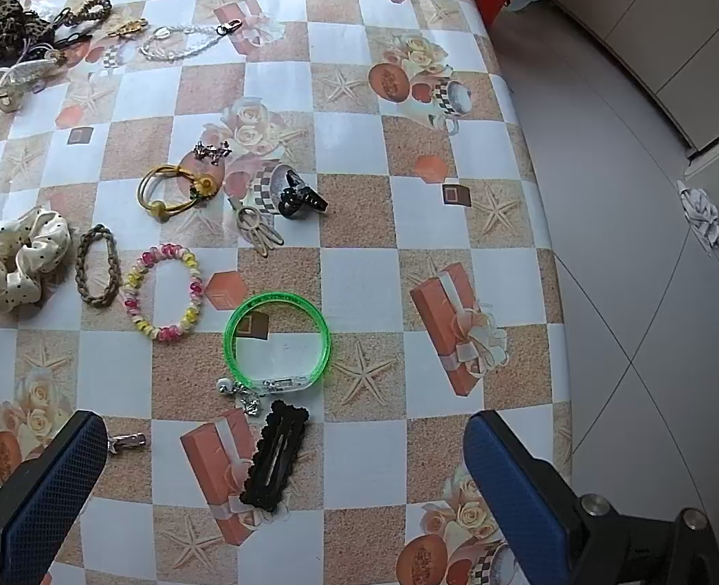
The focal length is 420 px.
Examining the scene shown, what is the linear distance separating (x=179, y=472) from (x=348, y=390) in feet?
0.454

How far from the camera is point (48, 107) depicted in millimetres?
313

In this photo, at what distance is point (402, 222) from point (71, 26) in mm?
451

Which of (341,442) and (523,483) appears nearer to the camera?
(523,483)

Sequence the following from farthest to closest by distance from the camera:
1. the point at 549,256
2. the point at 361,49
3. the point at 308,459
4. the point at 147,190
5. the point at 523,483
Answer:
1. the point at 361,49
2. the point at 549,256
3. the point at 147,190
4. the point at 308,459
5. the point at 523,483

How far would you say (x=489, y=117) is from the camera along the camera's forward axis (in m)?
0.383

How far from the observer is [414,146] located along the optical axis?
1.196 feet

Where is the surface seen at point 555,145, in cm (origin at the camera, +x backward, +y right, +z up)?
(-114.2, 61.6, 43.7)

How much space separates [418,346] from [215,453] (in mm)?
171

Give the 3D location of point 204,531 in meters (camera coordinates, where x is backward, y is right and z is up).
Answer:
(-0.259, -0.106, -0.176)

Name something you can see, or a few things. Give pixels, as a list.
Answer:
- yellow hair tie (175, 194)

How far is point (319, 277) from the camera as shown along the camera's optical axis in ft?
1.051

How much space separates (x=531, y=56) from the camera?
1.238 meters

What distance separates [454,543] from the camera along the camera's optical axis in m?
0.285

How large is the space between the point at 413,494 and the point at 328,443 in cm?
7.7

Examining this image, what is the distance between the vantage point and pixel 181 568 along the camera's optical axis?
0.810 ft

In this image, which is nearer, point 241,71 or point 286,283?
point 286,283

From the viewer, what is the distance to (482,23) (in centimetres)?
42.8
